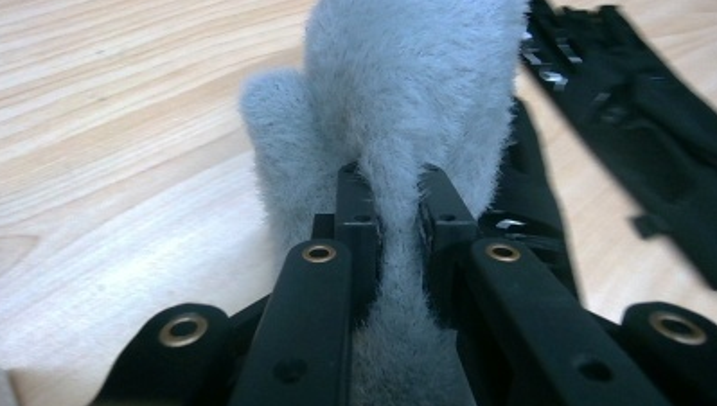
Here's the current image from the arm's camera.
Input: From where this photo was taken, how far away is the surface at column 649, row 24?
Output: 29.6 centimetres
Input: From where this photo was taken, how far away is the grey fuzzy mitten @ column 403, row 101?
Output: 10.4 centimetres
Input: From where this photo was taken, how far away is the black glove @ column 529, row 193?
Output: 19.0 centimetres
